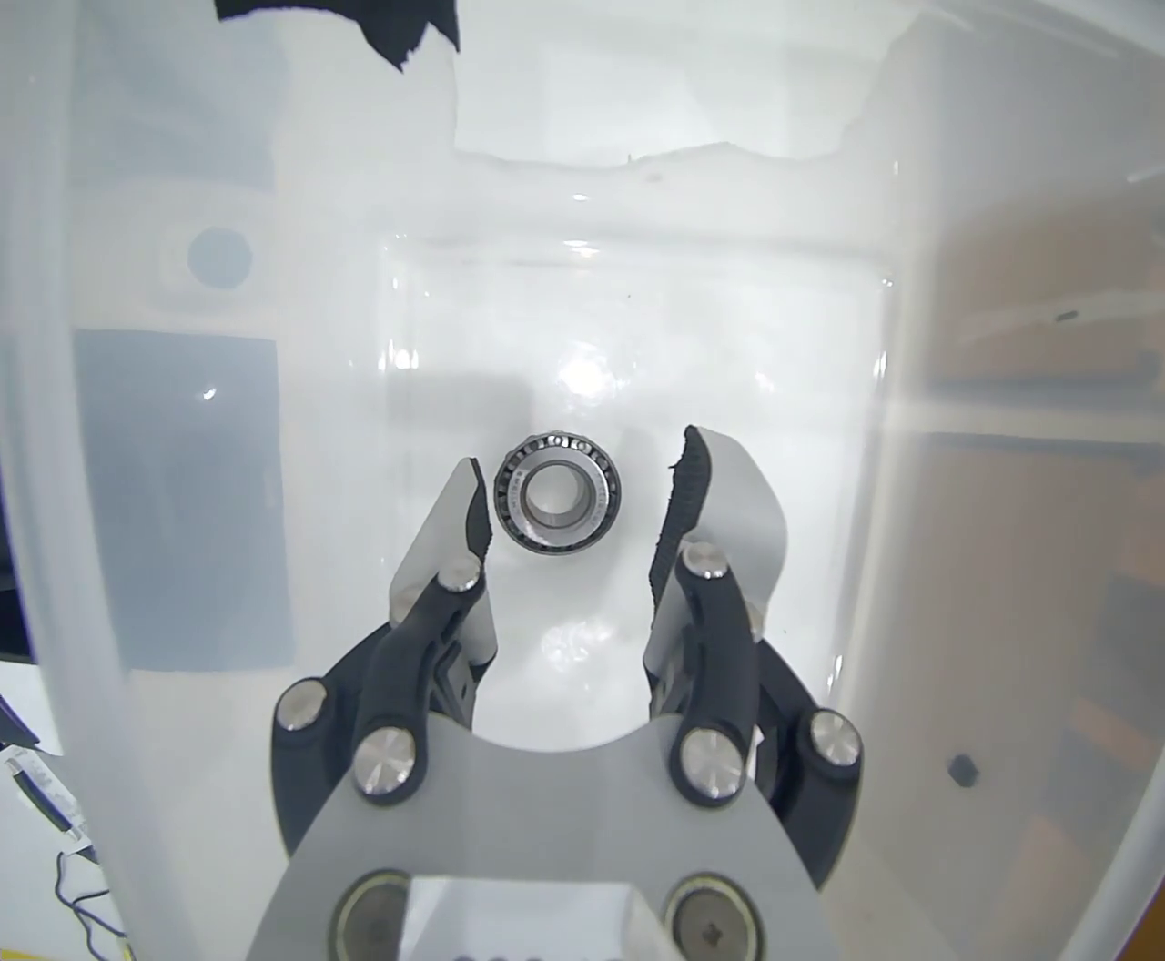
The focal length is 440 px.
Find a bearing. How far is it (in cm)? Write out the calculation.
Location: (558, 495)
Edges: (557, 431), (557, 554)
Span in pixels = 554 - 431 = 123 px
Actual span ≈ 3.7 cm
Distance = focal length * actual span / span in pixels = 440 * 3.7 / 123 = 13.2 cm
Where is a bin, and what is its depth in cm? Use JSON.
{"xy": [1002, 455], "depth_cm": 10.7}
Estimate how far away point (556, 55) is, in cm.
12.4
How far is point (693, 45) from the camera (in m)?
0.125
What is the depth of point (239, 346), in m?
0.132
